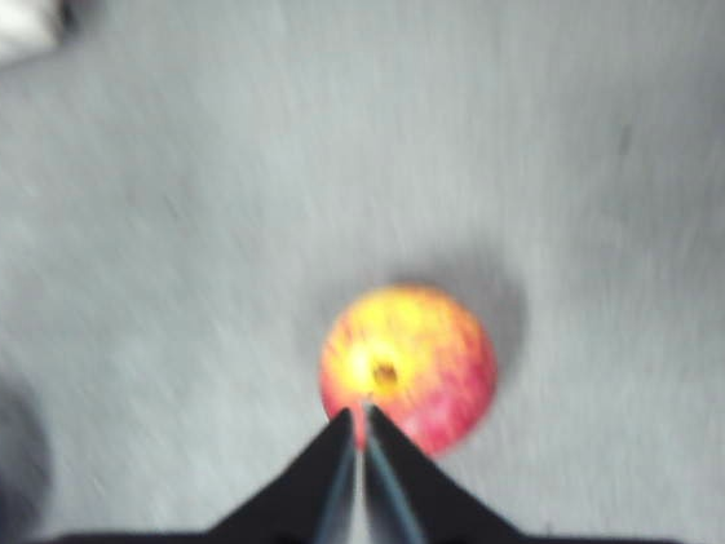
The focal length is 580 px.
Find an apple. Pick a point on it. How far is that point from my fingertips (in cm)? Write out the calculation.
Where the fingertips would meet: at (362, 420), depth ≈ 13.4 cm
Apple: at (409, 352), depth ≈ 23.5 cm
Ahead = object depth - fingertip depth = 23.5 - 13.4 = 10.1 cm
Right of the fingertips ≈ 1.9 cm
Down from the fingertips ≈ -0.8 cm
Distance = sqrt(ahead^2 + right^2 + down^2) = sqrt(10.1^2 + 1.9^2 + (-0.8)^2) = 10.3 cm
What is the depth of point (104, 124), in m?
0.377
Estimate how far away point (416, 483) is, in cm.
9.3
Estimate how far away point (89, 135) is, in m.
0.380
